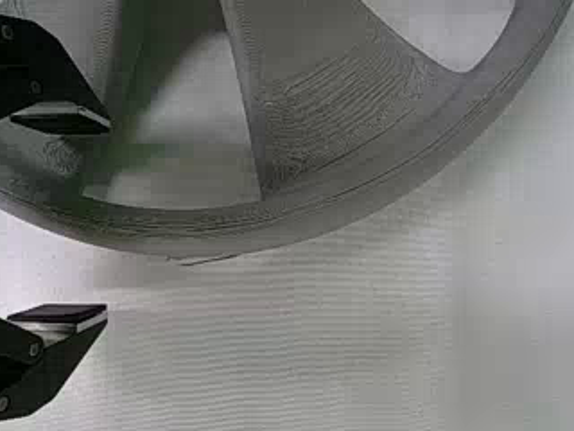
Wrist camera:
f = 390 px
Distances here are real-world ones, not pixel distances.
The distance of the spot at column 266, row 29 from the spot at column 221, row 63 is about 2.4 cm.
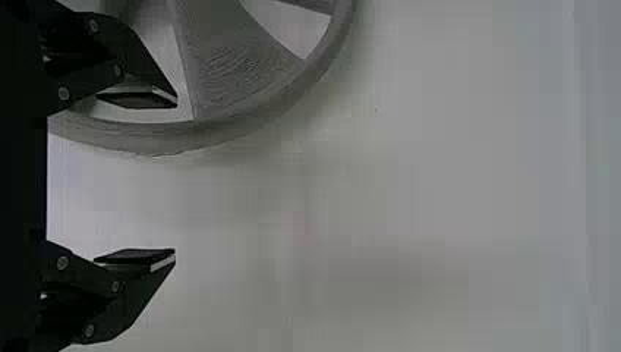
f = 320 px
The distance of the spot at column 120, row 35 from the spot at column 412, row 49 is about 24.1 cm.
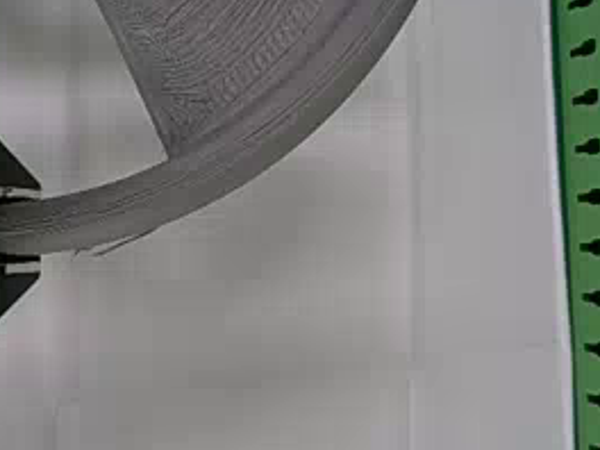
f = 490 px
The distance of the spot at column 67, row 337 from the spot at column 287, row 419 is about 17.3 cm.
